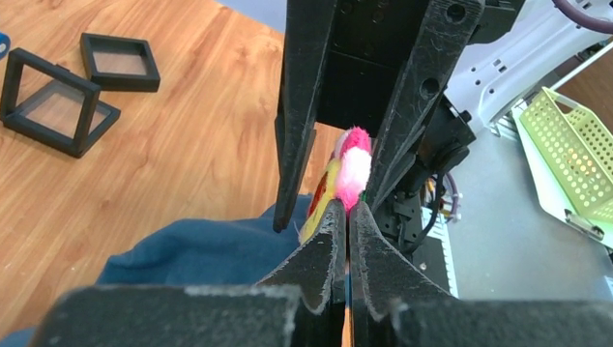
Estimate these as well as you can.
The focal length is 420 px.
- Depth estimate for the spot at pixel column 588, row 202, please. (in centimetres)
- 71.7 cm
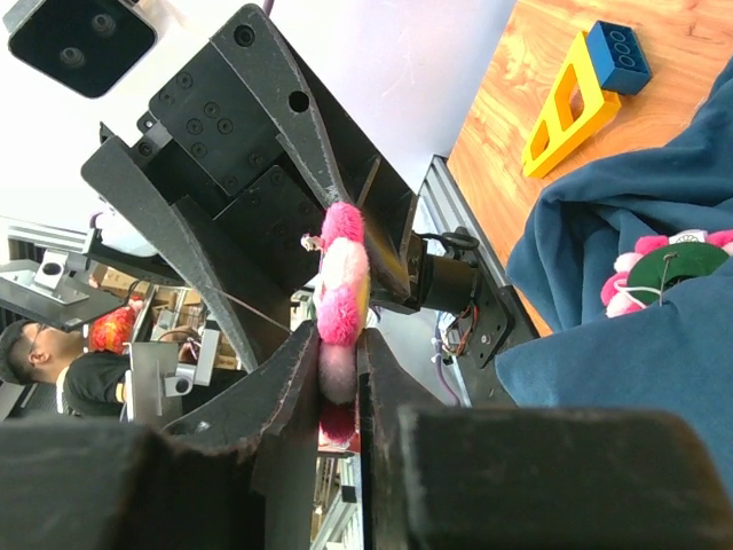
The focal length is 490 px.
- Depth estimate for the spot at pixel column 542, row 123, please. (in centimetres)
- 48.1 cm
